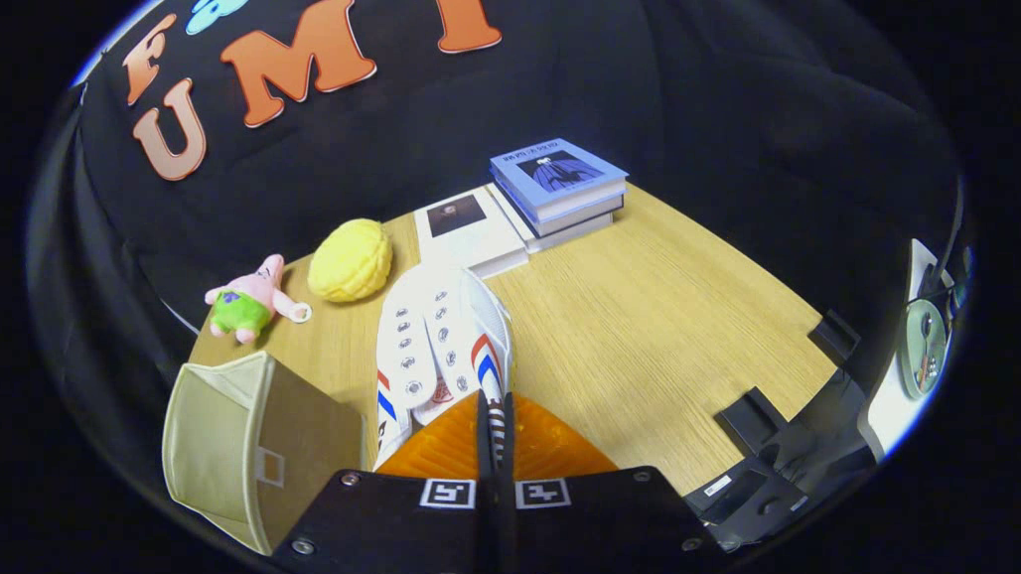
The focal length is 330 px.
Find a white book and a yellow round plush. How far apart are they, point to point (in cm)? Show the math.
White book: at (469, 237), depth ~ 52.6 cm
Yellow round plush: at (350, 269), depth ~ 47.0 cm
Difference across the image ~ 19.2 cm
Depth difference = 52.6 - 47.0 = 5.6 cm
Total distance = sqrt(difference across the image**2 + depth difference**2) = sqrt(19.2**2 + 5.6**2) = 20.0 cm
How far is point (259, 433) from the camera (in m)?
0.16
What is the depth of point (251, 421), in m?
0.16
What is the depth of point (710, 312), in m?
0.32
